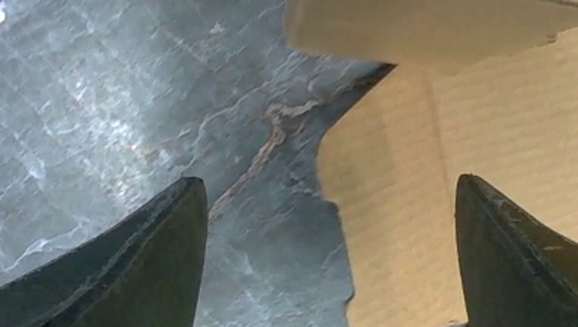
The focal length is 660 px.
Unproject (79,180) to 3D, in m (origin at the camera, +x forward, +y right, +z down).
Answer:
(0.191, -0.059, 0.005)

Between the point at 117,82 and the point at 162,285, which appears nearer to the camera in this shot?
the point at 162,285

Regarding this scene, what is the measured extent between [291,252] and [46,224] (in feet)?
0.23

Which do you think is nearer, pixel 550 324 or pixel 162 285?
pixel 550 324

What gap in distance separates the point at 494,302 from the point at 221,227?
0.10 meters

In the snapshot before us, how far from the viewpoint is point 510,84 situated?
194 millimetres

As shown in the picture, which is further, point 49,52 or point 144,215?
point 49,52

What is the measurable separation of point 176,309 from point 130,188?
7.6 cm

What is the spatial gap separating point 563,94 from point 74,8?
14.6cm

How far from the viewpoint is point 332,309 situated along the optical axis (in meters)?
0.20

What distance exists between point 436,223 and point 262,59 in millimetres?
71

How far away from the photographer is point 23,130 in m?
0.19

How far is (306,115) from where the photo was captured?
7.57 inches

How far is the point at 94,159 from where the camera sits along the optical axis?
0.623ft

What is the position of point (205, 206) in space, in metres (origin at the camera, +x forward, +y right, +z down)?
(0.148, -0.018, 0.009)

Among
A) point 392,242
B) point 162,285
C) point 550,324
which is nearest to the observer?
point 550,324

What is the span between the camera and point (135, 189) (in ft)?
0.63

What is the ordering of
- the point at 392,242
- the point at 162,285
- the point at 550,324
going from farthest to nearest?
the point at 392,242, the point at 162,285, the point at 550,324

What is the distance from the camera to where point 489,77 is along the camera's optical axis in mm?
193

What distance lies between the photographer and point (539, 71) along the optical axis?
19.4 centimetres

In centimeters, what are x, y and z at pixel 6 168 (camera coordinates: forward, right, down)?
(18.8, -7.8, 0.1)

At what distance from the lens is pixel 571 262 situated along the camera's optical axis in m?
0.09

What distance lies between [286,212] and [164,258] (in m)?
0.09
